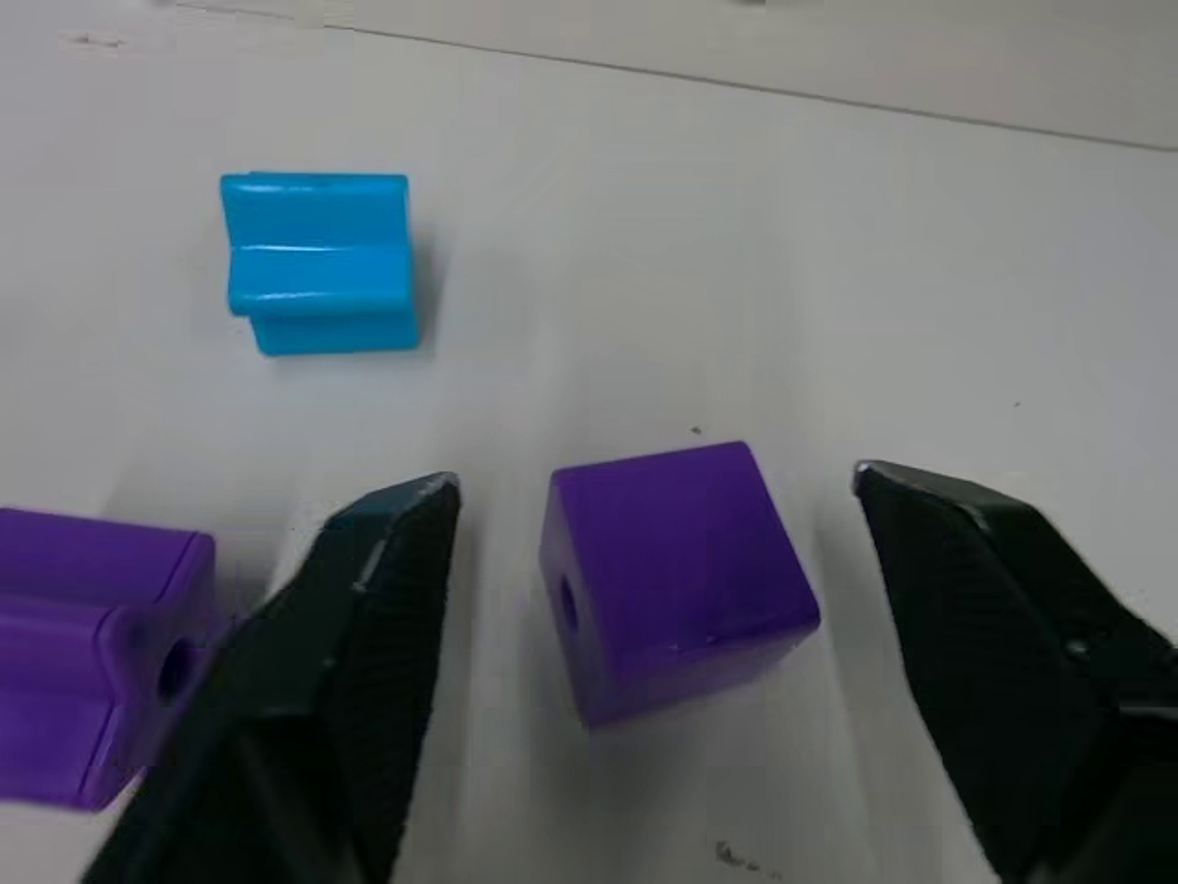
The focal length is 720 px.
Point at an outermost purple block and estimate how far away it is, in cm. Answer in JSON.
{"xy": [680, 577], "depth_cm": 9.2}
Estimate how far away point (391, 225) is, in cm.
12.5
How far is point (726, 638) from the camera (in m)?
0.088
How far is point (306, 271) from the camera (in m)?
0.123
